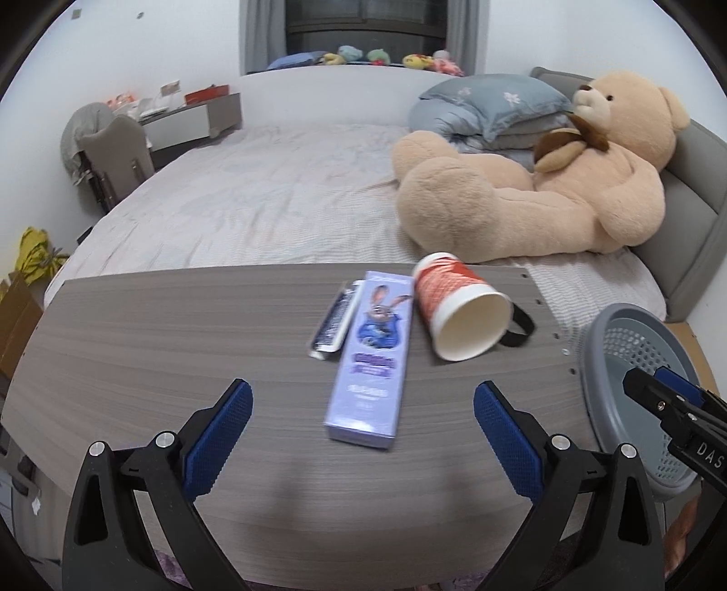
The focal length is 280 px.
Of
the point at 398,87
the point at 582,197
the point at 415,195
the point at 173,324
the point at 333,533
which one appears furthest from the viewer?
the point at 398,87

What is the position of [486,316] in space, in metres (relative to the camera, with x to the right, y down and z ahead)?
(0.098, 0.010, 0.208)

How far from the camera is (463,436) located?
183mm

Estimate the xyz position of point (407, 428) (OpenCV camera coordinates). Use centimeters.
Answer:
(3.2, 9.1, 19.0)

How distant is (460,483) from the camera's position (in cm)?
15.8

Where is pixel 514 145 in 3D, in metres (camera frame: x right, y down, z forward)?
(0.622, -0.659, 0.892)

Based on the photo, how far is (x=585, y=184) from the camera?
50.6cm

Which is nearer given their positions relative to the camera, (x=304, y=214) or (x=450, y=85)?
(x=304, y=214)

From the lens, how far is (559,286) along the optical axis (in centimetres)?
47.5

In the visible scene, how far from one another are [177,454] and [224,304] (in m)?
0.230

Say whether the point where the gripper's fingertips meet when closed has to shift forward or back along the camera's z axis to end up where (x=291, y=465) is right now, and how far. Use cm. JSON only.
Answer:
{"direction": "forward", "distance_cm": 3.5}

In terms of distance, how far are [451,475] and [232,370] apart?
19.3cm

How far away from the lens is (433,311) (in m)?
0.211

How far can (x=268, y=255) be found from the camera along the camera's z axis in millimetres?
485

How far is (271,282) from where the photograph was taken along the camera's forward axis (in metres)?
0.292

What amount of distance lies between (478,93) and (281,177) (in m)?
0.841

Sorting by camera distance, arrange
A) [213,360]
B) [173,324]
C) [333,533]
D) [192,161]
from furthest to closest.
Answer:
[192,161] → [173,324] → [213,360] → [333,533]

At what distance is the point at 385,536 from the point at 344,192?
0.708 meters

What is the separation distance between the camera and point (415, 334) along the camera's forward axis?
0.823ft

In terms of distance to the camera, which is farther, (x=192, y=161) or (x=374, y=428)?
(x=192, y=161)

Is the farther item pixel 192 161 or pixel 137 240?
pixel 192 161

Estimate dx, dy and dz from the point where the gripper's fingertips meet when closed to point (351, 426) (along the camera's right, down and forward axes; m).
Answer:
(-0.008, 0.040, 0.030)

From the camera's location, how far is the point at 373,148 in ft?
3.310

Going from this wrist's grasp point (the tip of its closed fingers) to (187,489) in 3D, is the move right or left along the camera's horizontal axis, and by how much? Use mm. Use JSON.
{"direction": "left", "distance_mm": 48}

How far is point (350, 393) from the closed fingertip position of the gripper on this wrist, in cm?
5.2

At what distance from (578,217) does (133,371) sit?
2.676 feet

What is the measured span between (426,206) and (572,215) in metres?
0.394
